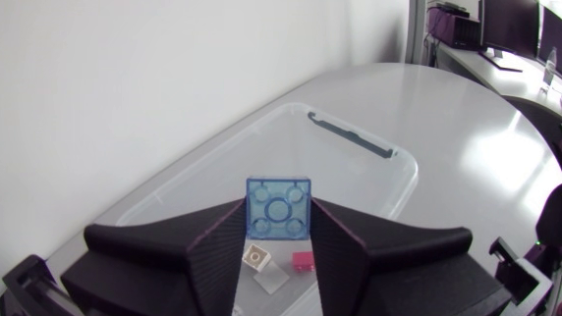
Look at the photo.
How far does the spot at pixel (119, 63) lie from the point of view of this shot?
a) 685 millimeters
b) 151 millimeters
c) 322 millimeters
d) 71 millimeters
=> c
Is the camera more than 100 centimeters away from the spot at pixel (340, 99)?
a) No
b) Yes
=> a
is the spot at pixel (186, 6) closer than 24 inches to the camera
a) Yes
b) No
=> a
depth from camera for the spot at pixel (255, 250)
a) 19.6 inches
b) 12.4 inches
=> b
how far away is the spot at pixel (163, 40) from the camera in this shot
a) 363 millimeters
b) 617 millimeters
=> a
